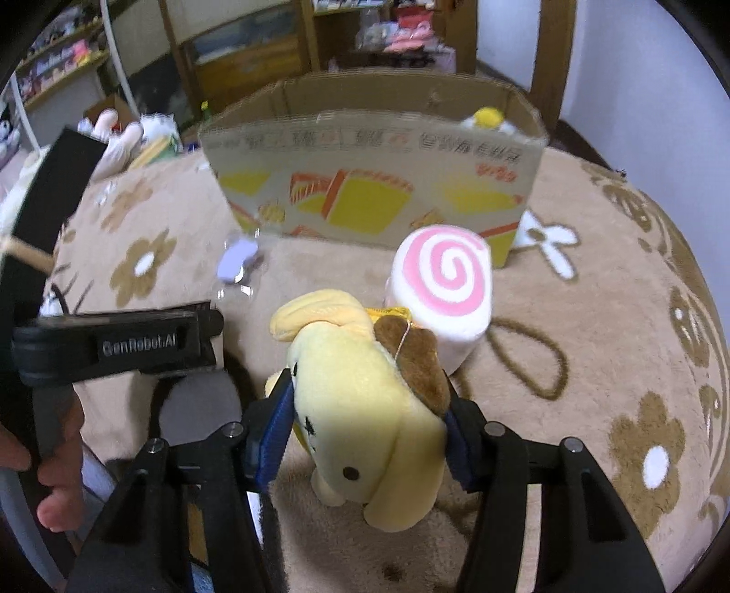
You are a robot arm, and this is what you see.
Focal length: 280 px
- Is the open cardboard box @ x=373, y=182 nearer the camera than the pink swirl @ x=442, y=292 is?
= No
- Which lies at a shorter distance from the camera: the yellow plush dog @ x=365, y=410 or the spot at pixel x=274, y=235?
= yellow plush dog @ x=365, y=410
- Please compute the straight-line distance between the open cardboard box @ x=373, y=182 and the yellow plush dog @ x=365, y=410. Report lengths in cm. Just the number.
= 14.0
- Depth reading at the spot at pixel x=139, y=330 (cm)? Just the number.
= 8.3
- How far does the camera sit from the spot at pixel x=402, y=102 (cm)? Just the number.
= 23.0
